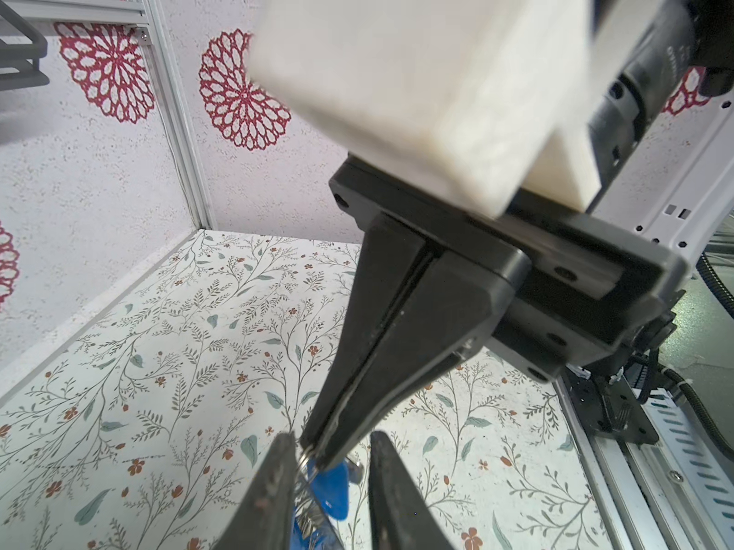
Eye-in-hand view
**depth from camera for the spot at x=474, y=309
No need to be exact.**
88 millimetres

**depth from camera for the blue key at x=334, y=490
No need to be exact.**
112 millimetres

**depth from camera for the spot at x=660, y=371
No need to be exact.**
454 millimetres

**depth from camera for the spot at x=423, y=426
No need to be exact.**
378 millimetres

